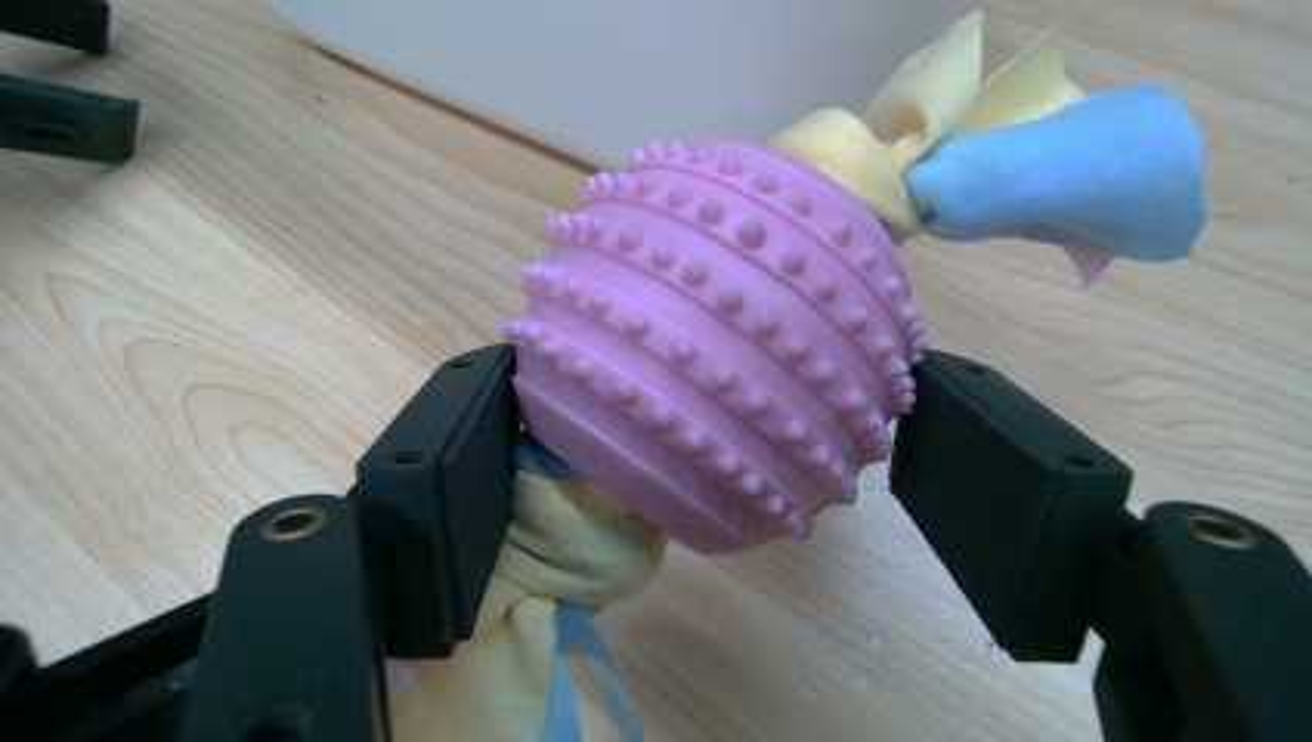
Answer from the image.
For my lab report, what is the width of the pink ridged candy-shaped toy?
52 millimetres
